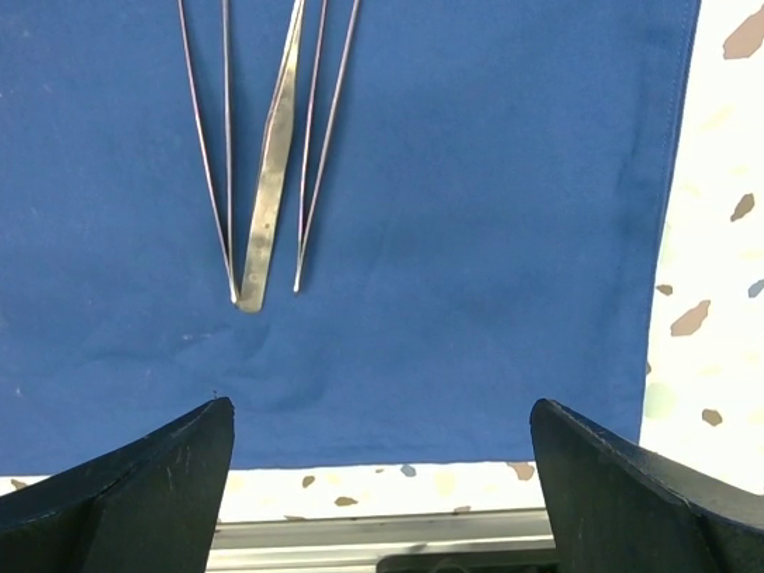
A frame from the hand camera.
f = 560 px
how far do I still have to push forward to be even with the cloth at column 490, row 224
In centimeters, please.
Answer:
10.3
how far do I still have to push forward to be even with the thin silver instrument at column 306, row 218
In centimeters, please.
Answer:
10.4
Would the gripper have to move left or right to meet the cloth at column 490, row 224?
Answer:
right
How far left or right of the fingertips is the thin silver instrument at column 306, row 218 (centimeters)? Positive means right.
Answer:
-3.2
